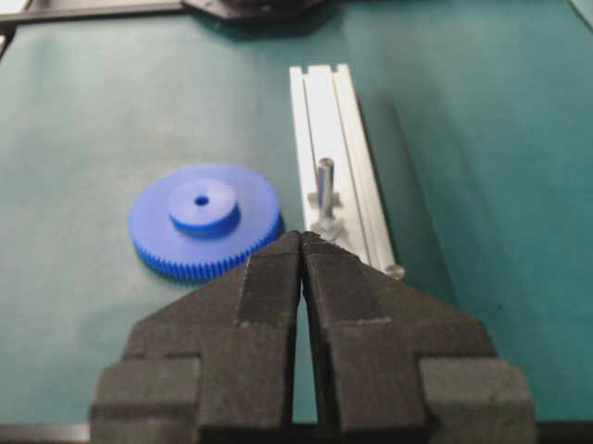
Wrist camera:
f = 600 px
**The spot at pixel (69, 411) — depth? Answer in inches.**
It's 15 inches away.

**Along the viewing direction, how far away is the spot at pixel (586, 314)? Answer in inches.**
Roughly 16 inches from the viewpoint.

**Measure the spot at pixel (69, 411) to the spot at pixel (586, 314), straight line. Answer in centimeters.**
The distance is about 35 centimeters.

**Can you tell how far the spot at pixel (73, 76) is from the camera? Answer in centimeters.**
66 centimeters, roughly.

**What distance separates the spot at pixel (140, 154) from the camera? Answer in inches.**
Roughly 22 inches.

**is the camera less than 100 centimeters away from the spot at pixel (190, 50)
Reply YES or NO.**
YES.

